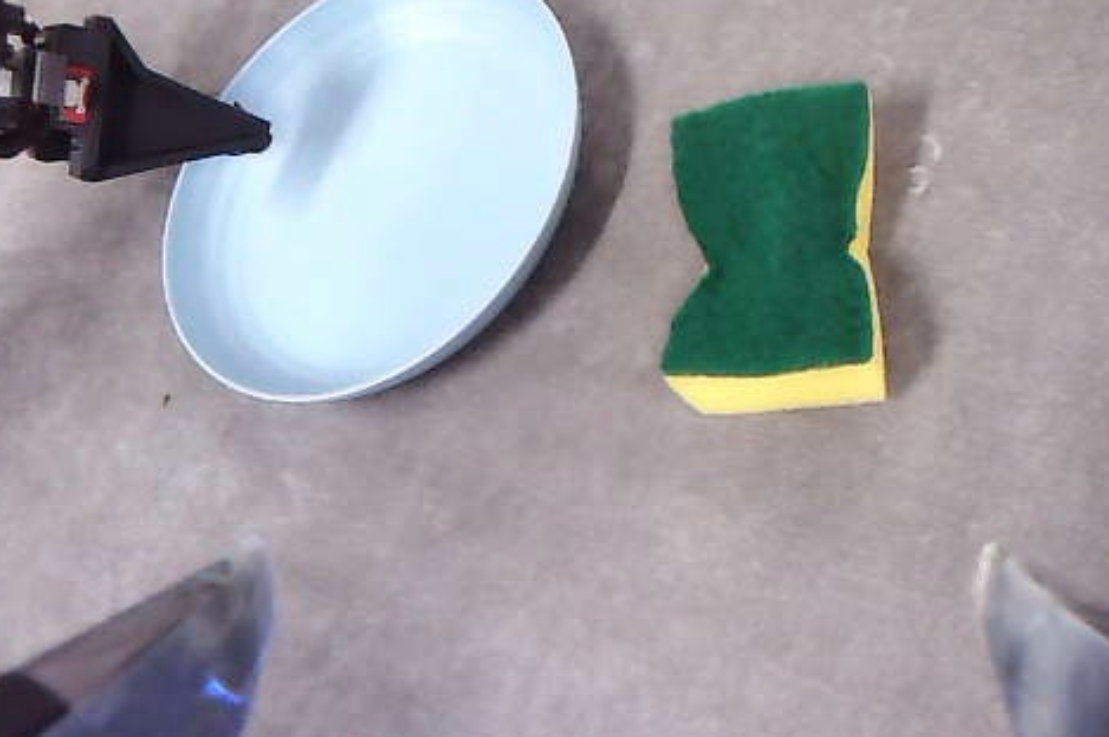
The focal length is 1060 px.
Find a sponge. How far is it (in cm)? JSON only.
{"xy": [779, 327], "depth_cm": 31.6}
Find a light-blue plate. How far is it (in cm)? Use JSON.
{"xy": [341, 256], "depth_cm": 44.4}
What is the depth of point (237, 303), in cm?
45.6
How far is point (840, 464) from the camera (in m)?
0.330
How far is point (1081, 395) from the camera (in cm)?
30.8
